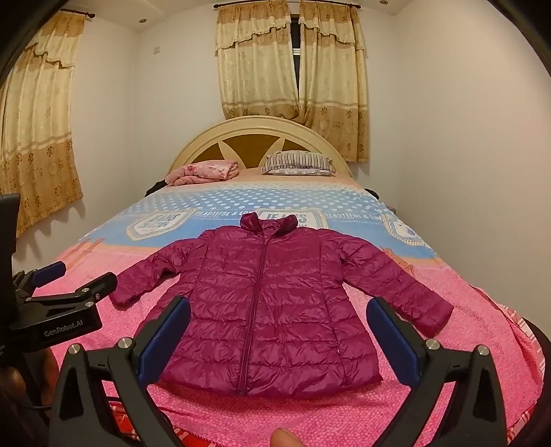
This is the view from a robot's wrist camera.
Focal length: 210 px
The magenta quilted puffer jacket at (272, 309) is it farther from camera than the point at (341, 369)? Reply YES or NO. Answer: YES
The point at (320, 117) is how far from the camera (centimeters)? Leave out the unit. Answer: 176.4
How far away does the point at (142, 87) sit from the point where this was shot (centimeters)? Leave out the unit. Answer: 160.5
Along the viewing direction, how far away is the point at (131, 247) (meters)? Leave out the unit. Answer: 0.681
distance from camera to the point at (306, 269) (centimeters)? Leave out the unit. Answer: 54.2
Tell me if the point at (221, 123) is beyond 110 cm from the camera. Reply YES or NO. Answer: YES
